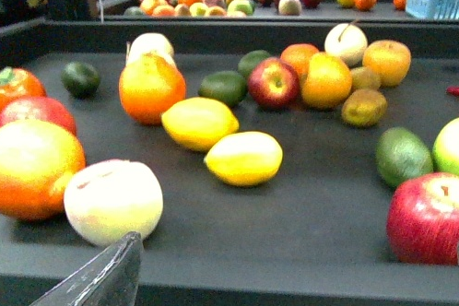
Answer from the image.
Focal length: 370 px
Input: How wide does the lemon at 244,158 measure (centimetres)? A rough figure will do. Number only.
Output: 6
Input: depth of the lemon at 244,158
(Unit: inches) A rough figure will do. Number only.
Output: 15
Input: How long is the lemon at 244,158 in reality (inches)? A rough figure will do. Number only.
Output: 3
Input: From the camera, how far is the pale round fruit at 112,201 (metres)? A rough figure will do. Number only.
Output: 0.28
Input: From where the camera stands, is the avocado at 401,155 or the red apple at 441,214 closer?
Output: red apple
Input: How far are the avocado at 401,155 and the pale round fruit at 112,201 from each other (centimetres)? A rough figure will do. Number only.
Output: 28
